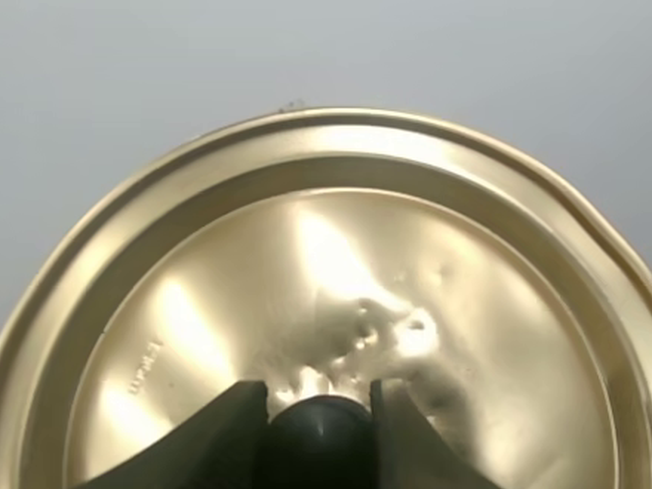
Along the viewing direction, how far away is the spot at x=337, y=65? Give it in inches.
I'd say 16.6in.
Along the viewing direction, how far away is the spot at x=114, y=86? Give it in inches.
I'd say 16.4in.
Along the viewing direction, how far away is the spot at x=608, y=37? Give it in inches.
I'd say 17.7in.
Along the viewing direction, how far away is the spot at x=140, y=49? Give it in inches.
I'd say 16.3in.
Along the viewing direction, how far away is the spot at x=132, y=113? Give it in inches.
I'd say 16.4in.
